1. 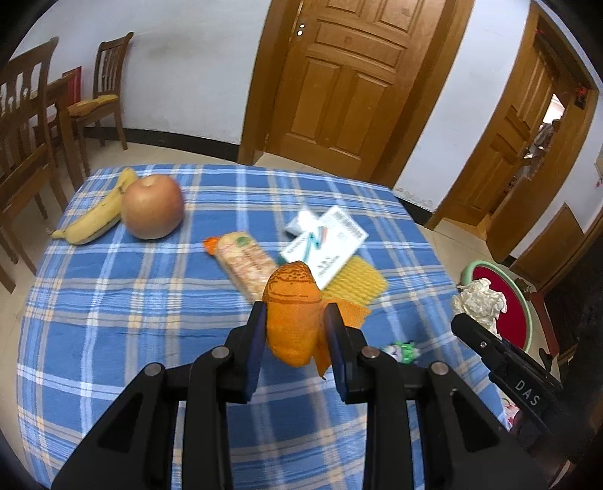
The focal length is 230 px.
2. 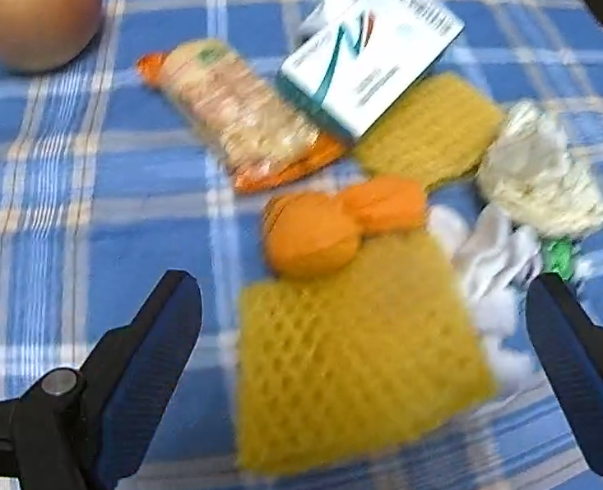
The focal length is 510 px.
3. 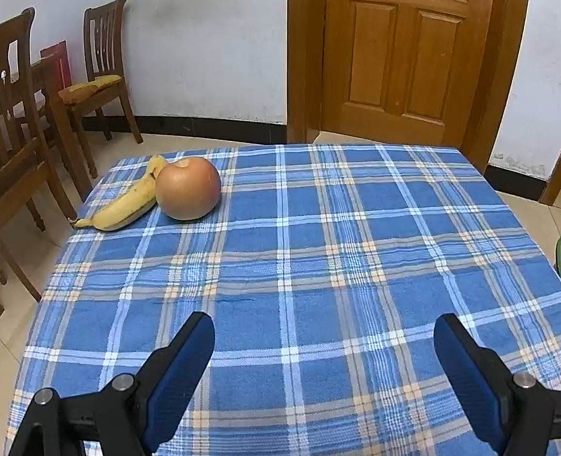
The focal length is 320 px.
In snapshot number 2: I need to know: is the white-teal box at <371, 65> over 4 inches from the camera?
Yes

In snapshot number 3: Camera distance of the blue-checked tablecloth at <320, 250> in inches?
Around 11.8 inches

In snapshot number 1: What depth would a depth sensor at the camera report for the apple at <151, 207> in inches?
Around 7.2 inches

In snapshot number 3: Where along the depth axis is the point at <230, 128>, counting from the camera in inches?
Around 64.0 inches

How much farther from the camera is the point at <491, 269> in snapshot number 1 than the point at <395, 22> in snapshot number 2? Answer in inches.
6.4 inches

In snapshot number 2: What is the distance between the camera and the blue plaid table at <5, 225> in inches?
Around 8.1 inches

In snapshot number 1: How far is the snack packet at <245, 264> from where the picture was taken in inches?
Around 8.1 inches

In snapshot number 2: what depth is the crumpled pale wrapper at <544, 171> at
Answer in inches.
Around 7.6 inches

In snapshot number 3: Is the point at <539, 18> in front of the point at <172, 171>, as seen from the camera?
No

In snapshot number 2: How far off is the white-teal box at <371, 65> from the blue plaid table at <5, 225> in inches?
Around 7.3 inches

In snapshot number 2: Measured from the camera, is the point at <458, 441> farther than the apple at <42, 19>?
No

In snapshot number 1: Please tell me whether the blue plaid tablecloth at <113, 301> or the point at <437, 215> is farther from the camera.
The point at <437, 215>

